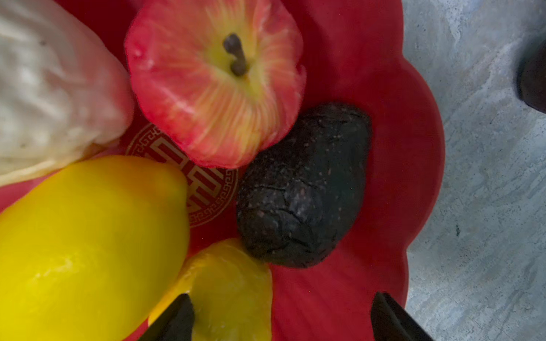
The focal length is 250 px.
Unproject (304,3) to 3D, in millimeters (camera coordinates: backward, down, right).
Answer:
(-117, -75, 16)

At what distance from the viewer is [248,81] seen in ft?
0.25

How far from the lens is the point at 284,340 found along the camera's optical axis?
0.446ft

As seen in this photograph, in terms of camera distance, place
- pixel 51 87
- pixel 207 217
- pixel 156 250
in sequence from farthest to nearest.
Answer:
1. pixel 207 217
2. pixel 156 250
3. pixel 51 87

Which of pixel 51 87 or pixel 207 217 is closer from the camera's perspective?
pixel 51 87

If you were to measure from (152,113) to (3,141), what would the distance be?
0.04 metres

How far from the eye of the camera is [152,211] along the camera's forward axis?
0.316ft

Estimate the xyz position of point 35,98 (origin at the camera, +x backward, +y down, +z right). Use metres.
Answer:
(-0.071, -0.019, -0.066)

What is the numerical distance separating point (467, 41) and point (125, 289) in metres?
0.25

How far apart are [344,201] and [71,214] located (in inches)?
3.85

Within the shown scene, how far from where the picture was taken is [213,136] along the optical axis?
7.9 cm

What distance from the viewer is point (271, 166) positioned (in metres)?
0.11

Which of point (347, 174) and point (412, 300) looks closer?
point (347, 174)

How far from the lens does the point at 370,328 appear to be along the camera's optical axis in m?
0.13

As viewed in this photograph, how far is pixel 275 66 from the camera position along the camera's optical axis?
80mm

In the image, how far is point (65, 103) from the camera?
0.08 m

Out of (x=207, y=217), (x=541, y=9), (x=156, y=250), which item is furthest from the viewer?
(x=541, y=9)

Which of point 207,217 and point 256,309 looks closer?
point 256,309

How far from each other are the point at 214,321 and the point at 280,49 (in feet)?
0.32

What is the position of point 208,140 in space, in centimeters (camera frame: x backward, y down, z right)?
(-8.0, -0.9, -2.0)

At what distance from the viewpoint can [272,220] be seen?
0.10 m

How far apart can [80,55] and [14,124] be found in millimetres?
26
